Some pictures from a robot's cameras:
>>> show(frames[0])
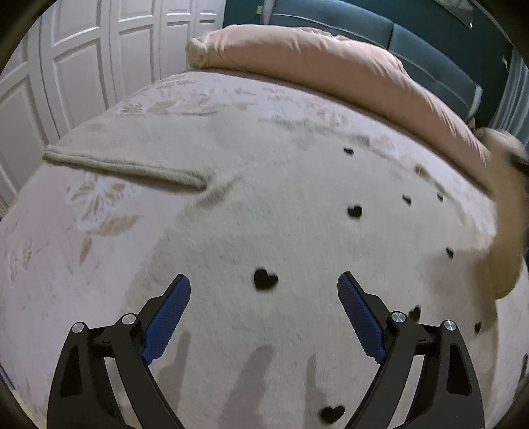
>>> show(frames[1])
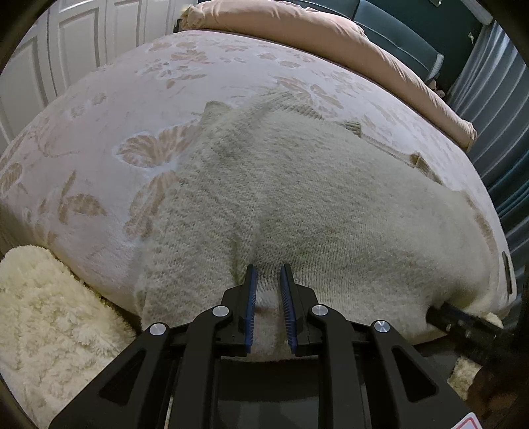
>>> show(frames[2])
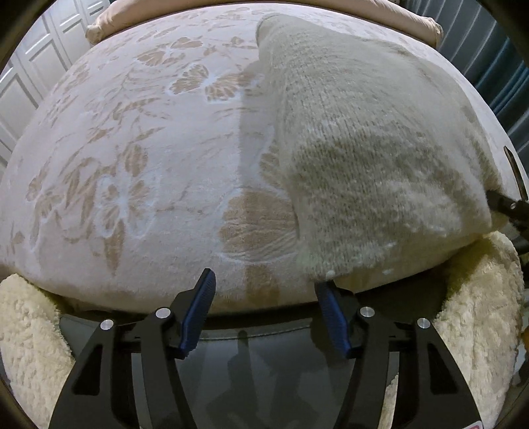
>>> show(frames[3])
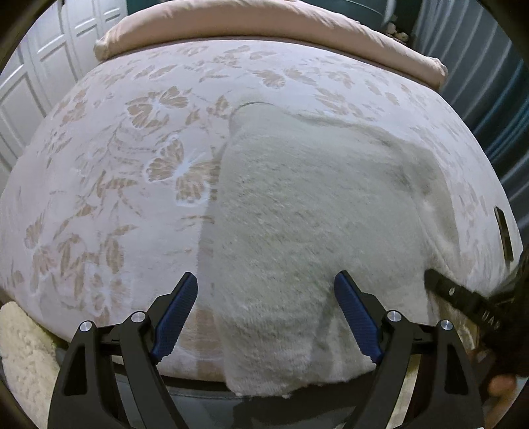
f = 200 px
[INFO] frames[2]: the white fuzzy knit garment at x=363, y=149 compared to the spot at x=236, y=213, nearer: white fuzzy knit garment at x=363, y=149
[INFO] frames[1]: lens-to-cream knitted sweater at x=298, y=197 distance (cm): 14
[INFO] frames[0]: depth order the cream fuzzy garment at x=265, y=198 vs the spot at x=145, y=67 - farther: spot at x=145, y=67
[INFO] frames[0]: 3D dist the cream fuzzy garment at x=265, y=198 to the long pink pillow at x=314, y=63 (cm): 53
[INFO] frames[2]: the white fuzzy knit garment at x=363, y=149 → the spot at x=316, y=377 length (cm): 17
